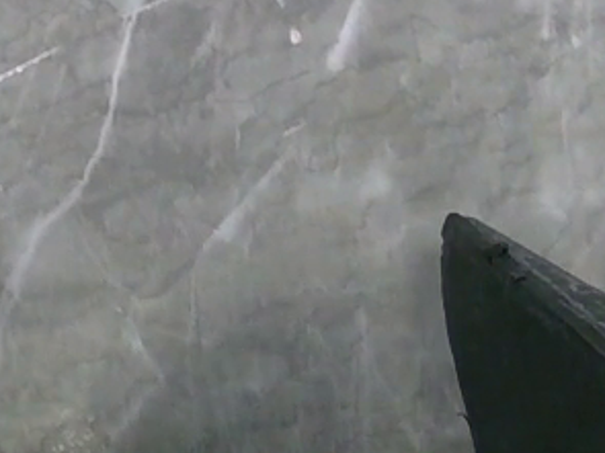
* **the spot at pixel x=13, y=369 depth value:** 16 cm
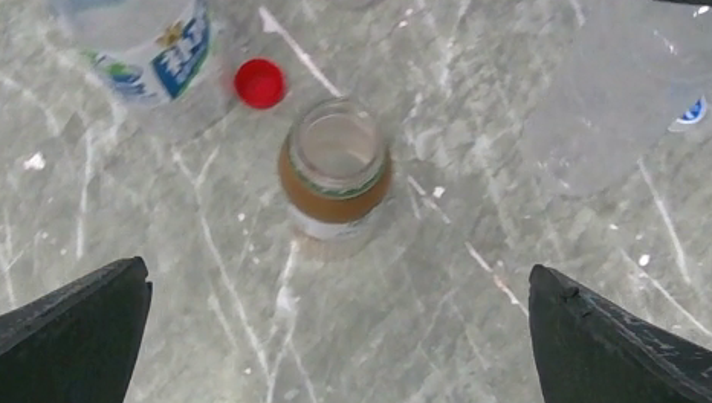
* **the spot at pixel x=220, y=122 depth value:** 43 cm
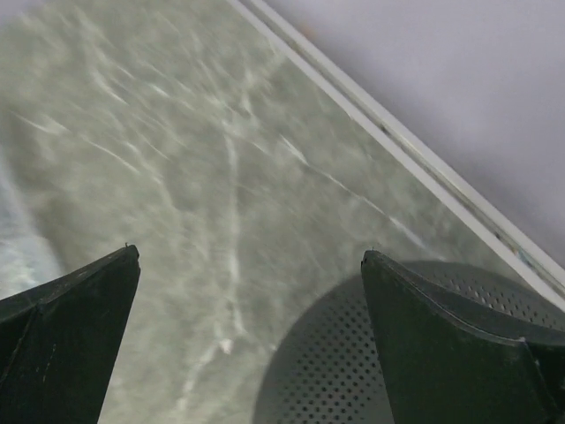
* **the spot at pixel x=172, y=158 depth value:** 32 cm
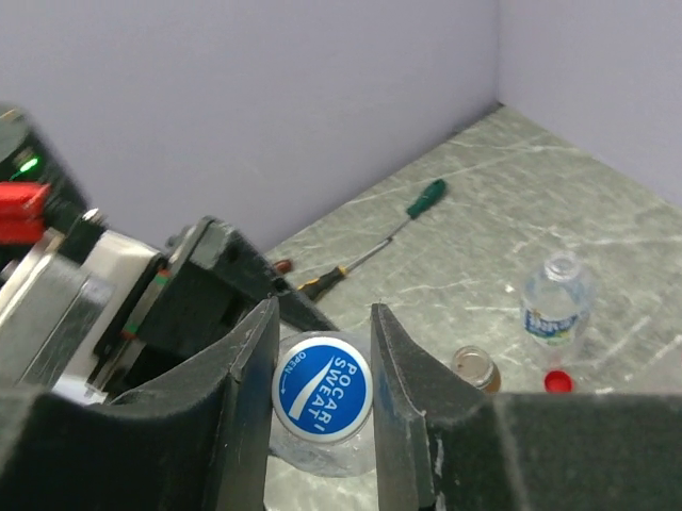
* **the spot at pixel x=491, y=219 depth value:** 74 cm
